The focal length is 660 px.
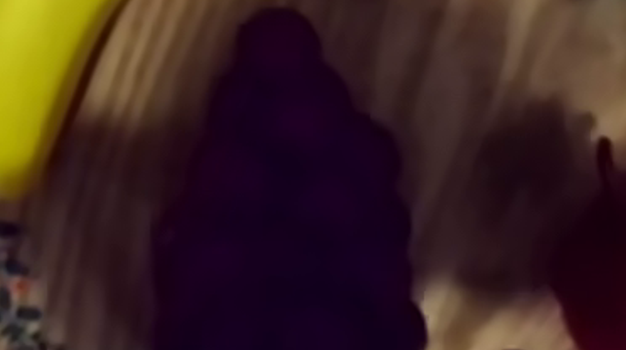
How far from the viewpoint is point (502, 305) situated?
6.56 inches

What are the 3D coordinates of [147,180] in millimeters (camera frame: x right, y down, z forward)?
(-40, 1, 157)

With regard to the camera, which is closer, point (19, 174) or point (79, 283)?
point (19, 174)

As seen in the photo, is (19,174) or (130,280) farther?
(130,280)

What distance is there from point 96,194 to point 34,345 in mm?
48

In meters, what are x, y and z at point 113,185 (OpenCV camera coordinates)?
(-0.049, 0.002, 0.157)

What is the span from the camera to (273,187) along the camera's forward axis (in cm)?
12.4

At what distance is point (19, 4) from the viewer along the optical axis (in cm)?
11.3

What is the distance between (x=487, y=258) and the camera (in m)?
0.164

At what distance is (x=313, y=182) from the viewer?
124mm

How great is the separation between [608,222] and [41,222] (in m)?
0.140

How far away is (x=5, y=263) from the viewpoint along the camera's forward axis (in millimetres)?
158

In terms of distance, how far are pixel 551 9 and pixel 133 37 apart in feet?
0.328

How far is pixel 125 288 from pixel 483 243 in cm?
9.3

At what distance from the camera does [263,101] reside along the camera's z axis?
0.422 ft

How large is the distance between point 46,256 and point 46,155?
0.034 m

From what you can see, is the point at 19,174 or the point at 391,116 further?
the point at 391,116

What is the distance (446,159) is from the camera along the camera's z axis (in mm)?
158

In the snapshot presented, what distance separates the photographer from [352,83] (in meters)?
0.153

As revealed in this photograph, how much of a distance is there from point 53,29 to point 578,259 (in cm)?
12.6

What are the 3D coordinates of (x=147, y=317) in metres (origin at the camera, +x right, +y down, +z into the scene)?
(-0.043, 0.037, 0.165)
